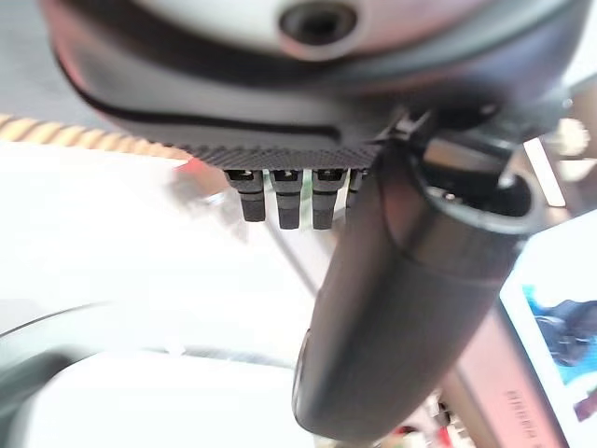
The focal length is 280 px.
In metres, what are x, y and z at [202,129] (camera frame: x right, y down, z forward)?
(-0.024, -0.023, 0.061)

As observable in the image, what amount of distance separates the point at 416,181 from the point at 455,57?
0.020m

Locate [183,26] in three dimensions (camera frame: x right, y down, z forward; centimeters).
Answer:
(-2.0, -3.2, 4.3)

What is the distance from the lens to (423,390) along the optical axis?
0.065 m

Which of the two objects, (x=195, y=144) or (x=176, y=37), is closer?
(x=176, y=37)

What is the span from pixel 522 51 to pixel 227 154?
64 mm

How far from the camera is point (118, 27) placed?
43 mm

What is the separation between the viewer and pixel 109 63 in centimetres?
4.7

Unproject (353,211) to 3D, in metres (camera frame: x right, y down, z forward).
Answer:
(0.009, -0.005, 0.062)

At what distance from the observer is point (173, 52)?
0.154 feet

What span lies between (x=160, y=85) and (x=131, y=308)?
1.528 ft

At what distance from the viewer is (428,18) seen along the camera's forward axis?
40mm

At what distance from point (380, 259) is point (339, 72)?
0.034 meters

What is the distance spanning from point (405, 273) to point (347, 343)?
24mm

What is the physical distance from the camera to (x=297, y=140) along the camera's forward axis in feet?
0.212

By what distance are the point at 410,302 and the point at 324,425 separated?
52 mm

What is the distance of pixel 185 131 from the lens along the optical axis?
0.202ft

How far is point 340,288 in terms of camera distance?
0.061m

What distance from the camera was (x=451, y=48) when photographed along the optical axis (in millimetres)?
43

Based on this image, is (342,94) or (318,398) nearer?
(342,94)
